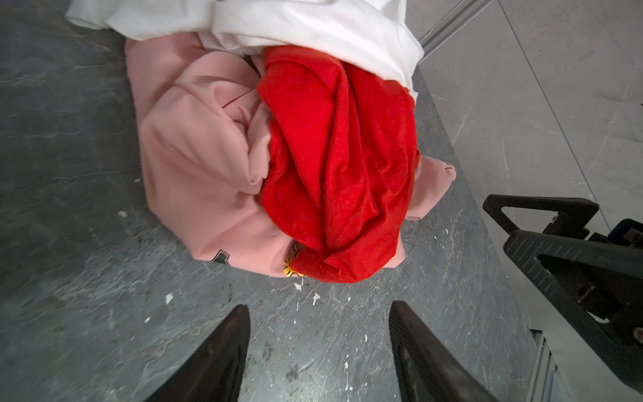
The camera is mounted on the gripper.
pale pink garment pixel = (194,166)
